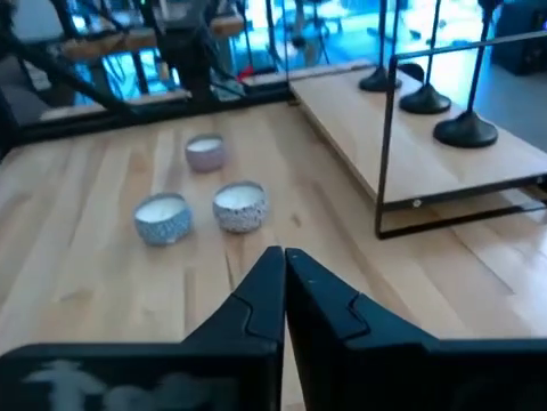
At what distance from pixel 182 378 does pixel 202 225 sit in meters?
0.401

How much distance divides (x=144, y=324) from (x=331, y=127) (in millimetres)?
346

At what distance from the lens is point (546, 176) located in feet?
1.251

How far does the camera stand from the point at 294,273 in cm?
8.8

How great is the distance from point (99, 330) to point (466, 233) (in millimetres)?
363

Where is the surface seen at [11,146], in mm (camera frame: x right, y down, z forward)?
(-492, -110, 669)

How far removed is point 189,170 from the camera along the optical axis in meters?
0.541

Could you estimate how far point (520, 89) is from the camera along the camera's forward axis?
273.2 cm

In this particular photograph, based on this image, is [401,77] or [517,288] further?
[401,77]

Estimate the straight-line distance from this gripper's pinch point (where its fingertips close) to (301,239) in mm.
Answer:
287

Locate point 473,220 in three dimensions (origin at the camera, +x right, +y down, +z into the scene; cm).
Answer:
(20.9, 1.6, 39.7)

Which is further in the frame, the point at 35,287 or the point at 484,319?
the point at 35,287

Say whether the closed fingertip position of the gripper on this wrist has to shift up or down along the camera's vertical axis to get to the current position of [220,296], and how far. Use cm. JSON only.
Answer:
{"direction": "down", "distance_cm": 6.4}

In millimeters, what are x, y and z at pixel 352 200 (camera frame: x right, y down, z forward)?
(93, -6, 444)

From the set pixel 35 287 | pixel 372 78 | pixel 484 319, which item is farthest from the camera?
pixel 372 78

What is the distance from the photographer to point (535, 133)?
215.4 centimetres

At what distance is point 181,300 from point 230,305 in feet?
0.936

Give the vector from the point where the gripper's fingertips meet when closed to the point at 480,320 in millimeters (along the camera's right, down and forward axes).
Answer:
(158, 72, 189)

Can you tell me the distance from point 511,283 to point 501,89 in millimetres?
2986

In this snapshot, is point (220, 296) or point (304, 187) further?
point (304, 187)

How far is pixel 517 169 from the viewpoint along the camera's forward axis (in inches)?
15.25

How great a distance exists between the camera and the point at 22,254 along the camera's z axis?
41.0 cm

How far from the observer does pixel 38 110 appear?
726 mm

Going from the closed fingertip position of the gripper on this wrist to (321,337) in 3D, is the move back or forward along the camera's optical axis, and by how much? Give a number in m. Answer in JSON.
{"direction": "back", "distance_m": 0.040}

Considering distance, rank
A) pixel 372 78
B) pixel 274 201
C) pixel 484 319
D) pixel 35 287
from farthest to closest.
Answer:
pixel 372 78, pixel 274 201, pixel 35 287, pixel 484 319

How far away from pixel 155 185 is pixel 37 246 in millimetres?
164

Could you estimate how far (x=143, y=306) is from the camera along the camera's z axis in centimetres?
33.5
